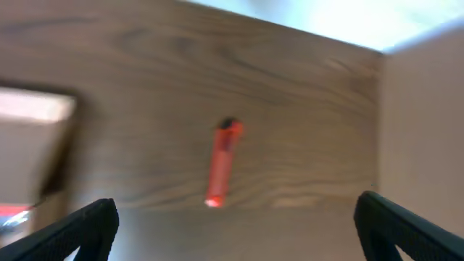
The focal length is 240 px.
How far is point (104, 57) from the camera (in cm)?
35.7
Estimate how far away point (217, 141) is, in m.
0.408
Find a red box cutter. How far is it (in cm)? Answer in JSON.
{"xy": [229, 130], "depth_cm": 41.4}
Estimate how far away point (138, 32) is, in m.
0.375
